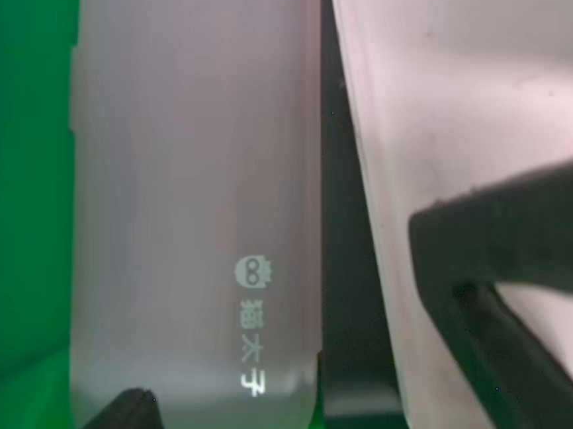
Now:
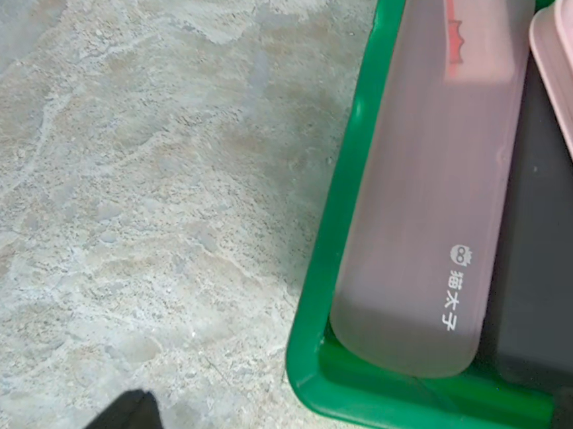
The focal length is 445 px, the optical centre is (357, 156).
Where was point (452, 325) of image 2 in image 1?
[259, 386]
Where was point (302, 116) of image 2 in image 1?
out of view
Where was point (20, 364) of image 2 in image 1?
out of view
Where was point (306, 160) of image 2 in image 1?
hidden
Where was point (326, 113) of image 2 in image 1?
hidden
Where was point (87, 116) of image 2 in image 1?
out of view
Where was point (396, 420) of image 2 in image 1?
out of view
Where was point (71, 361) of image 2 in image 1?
out of view
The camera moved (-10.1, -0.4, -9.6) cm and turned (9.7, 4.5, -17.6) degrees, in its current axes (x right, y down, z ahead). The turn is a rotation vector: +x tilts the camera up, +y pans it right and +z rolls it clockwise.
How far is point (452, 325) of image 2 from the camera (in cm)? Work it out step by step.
Match in image 1: (259, 386)
Lens distortion: small, but non-square pixels can throw off triangulation
Depth ~ 20.8 cm
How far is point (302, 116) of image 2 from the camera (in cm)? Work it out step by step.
Match in image 1: out of view, so can't triangulate
Depth ~ 24.3 cm
